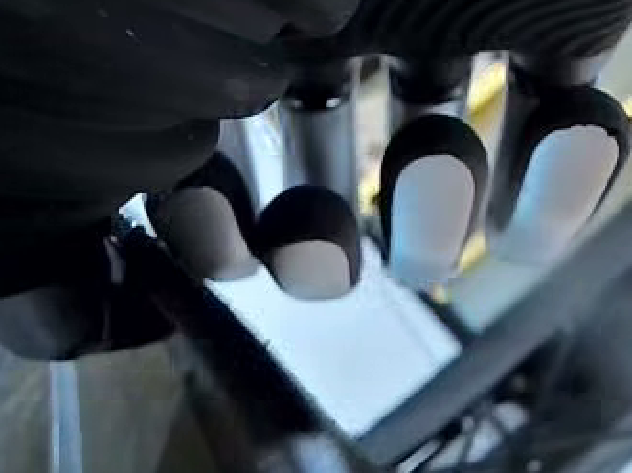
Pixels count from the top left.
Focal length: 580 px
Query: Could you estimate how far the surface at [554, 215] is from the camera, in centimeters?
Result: About 11.3 cm.
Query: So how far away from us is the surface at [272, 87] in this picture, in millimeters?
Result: Around 73 mm.
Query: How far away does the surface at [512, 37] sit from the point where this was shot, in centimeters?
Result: Approximately 8.9 cm.
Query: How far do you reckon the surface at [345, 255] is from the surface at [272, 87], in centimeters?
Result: My estimate is 4.4 cm.
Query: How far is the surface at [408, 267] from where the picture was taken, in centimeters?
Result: It's about 11.5 cm away.
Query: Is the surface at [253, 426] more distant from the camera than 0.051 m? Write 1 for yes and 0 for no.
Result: 1
